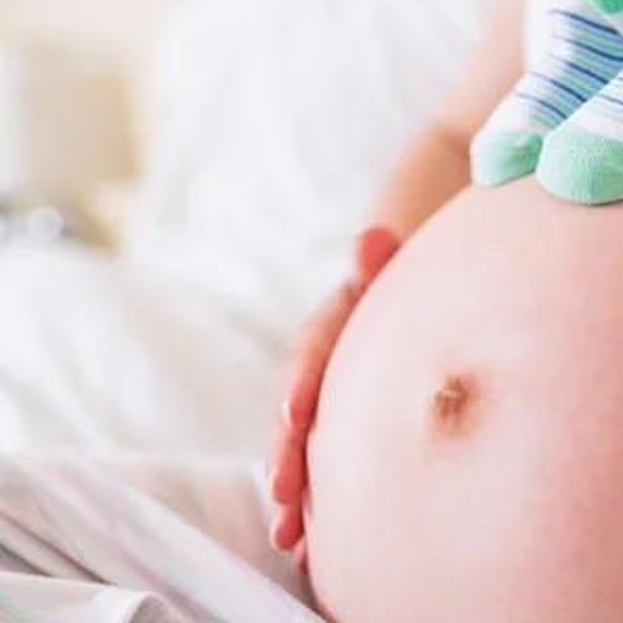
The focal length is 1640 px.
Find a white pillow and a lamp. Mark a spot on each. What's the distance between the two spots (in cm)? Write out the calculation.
White pillow: at (296, 122), depth ≈ 194.4 cm
Lamp: at (34, 141), depth ≈ 264.3 cm
Offset in the image plane ≈ 48.8 cm
Depth offset = 264.3 - 194.4 = 69.9 cm
Straight-line distance = √(offset in the image plane² + depth offset²) = √(48.8² + 69.9²) = 85.2 cm
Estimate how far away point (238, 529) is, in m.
1.041
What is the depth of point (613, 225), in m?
0.930
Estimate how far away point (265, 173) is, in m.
1.969
